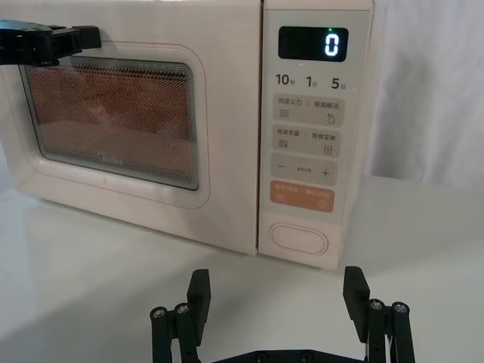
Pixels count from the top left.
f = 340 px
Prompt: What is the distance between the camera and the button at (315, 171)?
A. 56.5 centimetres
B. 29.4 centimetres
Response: B

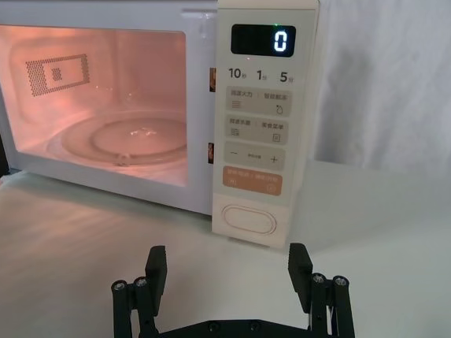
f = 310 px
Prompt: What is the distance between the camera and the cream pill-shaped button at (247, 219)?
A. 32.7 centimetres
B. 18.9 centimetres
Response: A

